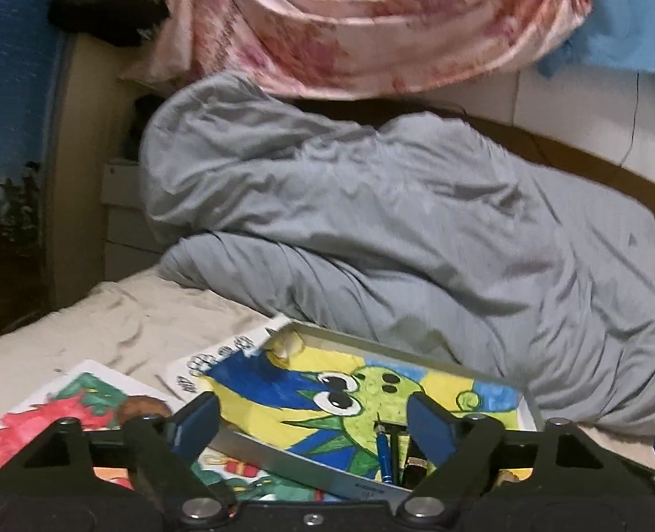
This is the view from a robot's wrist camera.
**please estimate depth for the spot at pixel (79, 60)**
around 79.6 cm

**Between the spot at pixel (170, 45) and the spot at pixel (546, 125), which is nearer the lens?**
the spot at pixel (170, 45)

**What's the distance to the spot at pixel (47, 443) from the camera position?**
around 6.8 cm

